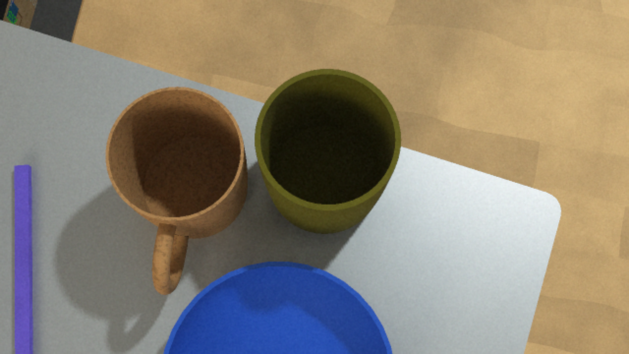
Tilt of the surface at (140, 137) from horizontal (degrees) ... 87 deg
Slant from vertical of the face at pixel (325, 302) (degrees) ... 44 deg
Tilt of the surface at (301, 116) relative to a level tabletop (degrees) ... 88 deg
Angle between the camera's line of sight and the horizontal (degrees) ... 77 deg
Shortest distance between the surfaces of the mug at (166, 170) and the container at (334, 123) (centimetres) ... 0.7 centimetres
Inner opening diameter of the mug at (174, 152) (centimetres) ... 7.4 centimetres
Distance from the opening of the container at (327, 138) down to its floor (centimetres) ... 9.6 centimetres
